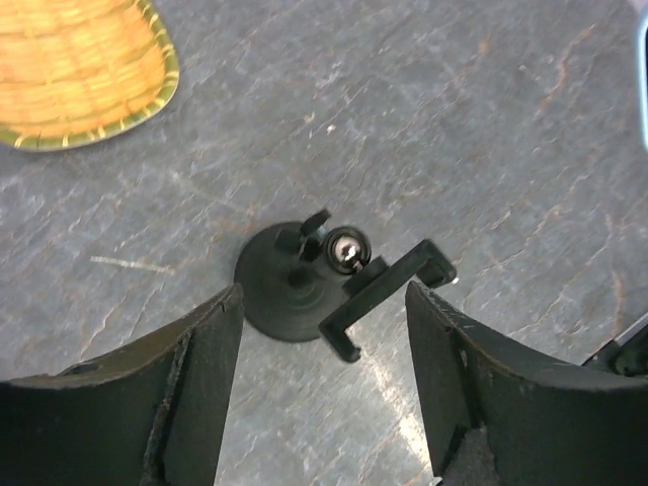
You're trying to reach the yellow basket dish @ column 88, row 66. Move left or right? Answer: Easy: left.
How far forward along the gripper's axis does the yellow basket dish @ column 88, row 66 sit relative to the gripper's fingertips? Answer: Looks like 277 mm.
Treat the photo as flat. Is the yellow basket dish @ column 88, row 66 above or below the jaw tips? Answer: In the photo, the yellow basket dish @ column 88, row 66 is above the jaw tips.
